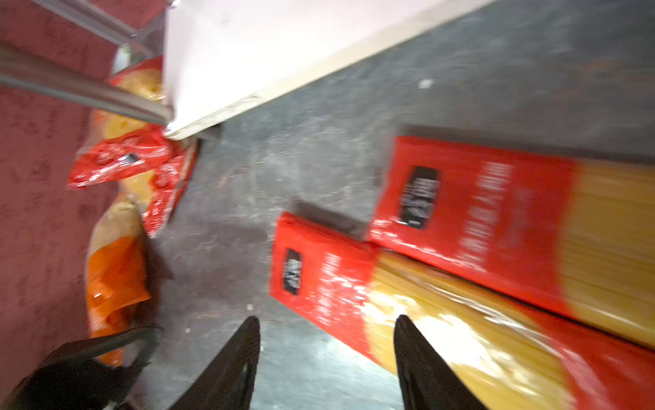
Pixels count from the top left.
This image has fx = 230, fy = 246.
Can you work out the 3D position of the long red spaghetti pack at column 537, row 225 relative to the camera? Please use x right, y down, z forward and give the numbers in inches.

(4.7, 0.5, 5.1)

